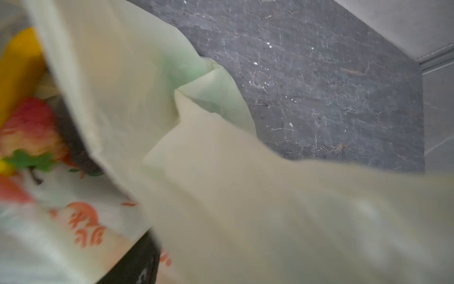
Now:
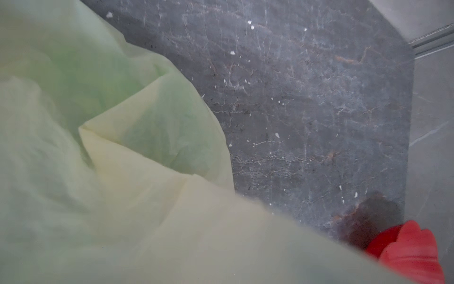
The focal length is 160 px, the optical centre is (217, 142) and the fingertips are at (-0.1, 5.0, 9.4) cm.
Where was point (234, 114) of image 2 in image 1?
[256, 105]
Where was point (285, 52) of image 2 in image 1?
[296, 64]
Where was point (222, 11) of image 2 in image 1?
[248, 36]
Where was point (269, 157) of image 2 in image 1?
[284, 140]
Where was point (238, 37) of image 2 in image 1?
[259, 53]
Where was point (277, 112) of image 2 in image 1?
[290, 107]
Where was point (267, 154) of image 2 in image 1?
[283, 138]
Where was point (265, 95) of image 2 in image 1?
[281, 93]
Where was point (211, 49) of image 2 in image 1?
[240, 60]
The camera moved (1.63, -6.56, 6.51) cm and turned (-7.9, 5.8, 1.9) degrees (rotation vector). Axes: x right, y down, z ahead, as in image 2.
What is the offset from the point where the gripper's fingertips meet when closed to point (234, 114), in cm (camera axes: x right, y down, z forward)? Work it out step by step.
Same point in image 1: (256, 105)
Lens distortion: small
Corrected for the turn = (256, 105) rotated by (7.9, -5.8, -1.9) degrees = (239, 81)
Parallax in y = 81 − 114 = -33 px
Pixels from centre = 81 − 142 = -61 px
Depth = (focal length × move down − pixels from centre × move ahead) / parallax = (160 × (-6.56) − (-61) × 6.51) / (-33) = (-1049.6 − (-397.11)) / (-33) = -652.49 / (-33) = 19.8 cm
Right of the camera ≈ 2.1 cm
Down from the camera ≈ -3.2 cm
Offset = (right, down, depth) − fingertips = (2.1, -3.2, 19.8) − (-0.1, 5.0, 9.4) = (2.2, -8.2, 10.4) cm
Would the fingertips close on that exact spot? no
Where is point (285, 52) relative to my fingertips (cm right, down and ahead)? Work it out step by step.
Same point in image 1: (296, 64)
Lens distortion: small, but non-square pixels can throw off triangulation
Depth ≈ 24.5 cm
Right of the camera ≈ 10.5 cm
Down from the camera ≈ -12.9 cm
Offset = (right, down, depth) − fingertips = (10.5, -12.9, 24.5) − (-0.1, 5.0, 9.4) = (10.6, -17.9, 15.1) cm
Would the fingertips close on that exact spot? no
